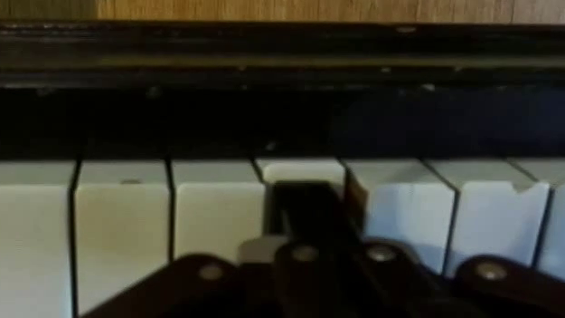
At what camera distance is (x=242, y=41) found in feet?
0.696

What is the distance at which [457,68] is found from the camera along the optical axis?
7.38 inches

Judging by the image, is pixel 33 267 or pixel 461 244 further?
pixel 461 244

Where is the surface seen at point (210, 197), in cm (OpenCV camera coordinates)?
(-1.7, 0.9, 15.7)

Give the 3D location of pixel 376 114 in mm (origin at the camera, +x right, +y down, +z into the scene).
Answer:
(24, -12, 180)

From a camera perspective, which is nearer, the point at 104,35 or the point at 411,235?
the point at 411,235

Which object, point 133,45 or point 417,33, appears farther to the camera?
point 417,33

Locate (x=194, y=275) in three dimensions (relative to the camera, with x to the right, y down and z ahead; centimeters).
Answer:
(-1.6, 2.1, 11.7)

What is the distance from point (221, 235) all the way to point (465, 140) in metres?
0.073

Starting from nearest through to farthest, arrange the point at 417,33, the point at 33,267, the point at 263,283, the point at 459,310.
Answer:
the point at 459,310, the point at 263,283, the point at 33,267, the point at 417,33

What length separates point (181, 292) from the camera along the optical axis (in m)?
0.112

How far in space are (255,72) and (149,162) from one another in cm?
3.6

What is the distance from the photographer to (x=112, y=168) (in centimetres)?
16.3

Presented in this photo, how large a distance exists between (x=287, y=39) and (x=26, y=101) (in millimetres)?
90

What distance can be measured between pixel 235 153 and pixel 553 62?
9.8 cm

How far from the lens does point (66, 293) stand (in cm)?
15.6

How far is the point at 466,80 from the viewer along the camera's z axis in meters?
0.185

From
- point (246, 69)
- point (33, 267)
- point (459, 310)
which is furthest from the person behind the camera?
point (246, 69)

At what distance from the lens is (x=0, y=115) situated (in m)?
0.159

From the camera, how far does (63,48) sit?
190 mm

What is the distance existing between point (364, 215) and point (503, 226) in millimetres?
35

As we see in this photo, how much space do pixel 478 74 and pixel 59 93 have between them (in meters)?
0.111

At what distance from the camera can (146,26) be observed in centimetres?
21.0
